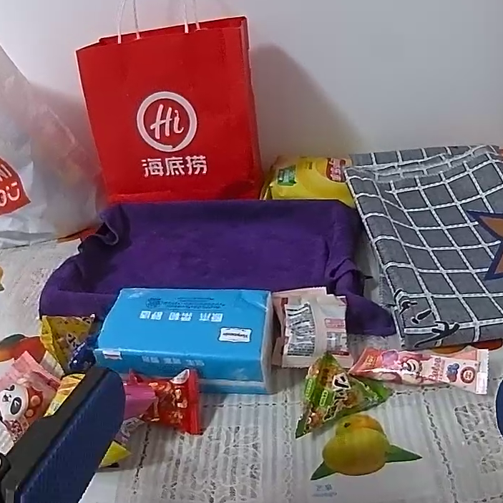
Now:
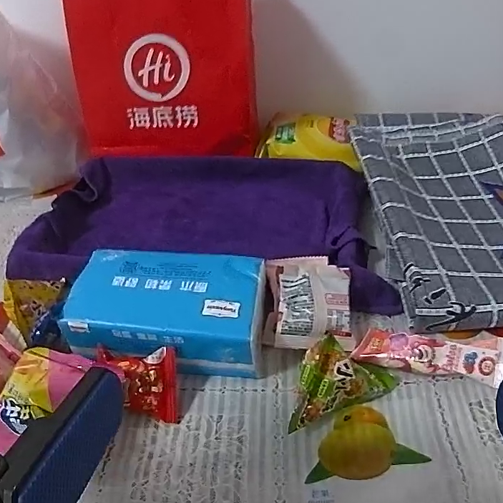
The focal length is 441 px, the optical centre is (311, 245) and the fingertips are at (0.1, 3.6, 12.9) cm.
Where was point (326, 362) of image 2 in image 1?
[325, 375]
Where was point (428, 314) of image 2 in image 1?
[415, 332]
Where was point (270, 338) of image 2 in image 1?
[278, 359]
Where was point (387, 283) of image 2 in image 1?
[381, 308]
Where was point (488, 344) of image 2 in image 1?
[468, 356]
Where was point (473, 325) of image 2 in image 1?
[457, 341]
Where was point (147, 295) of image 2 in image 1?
[170, 325]
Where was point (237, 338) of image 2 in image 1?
[250, 359]
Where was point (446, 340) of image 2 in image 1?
[432, 355]
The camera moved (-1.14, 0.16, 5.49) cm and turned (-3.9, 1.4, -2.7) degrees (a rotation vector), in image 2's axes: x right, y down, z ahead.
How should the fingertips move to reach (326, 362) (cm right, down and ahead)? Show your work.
Match in image 1: (325, 375)
Lens distortion: too large to triangulate
Depth ≈ 28.2 cm
Right of the camera = (x - centre x) * depth / focal length = (326 - 311) * 28.2 / 441 = 1.0 cm
Down from the camera = (y - centre y) * depth / focal length = (362 - 245) * 28.2 / 441 = 7.5 cm
Offset = (right, down, depth) - fingertips = (1.0, 7.5, 28.2) - (0.1, 3.6, 12.9) = (0.9, 3.9, 15.3) cm
Would the fingertips close on that exact spot? no
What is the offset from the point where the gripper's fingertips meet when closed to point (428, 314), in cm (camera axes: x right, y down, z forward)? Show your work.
Match in image 1: (415, 332)
Lens distortion: small
Corrected for the turn = (415, 332) rotated by (3.9, -1.4, 2.7) degrees = (399, 305)
Parallax in x = 399 - 428 = -29 px
Pixels from centre = 399 - 311 = 88 px
Depth = (focal length * move right - pixels from centre * move ahead) / parallax = (441 * (-1.14) - 88 * 5.49) / (-29) = (-502.74 - 483.12) / (-29) = -985.86 / (-29) = 34.0 cm
Right of the camera ≈ 9.3 cm
Down from the camera ≈ 5.5 cm
Offset = (right, down, depth) - fingertips = (9.3, 5.5, 34.0) - (0.1, 3.6, 12.9) = (9.2, 1.9, 21.1) cm
Would the fingertips close on that exact spot? no
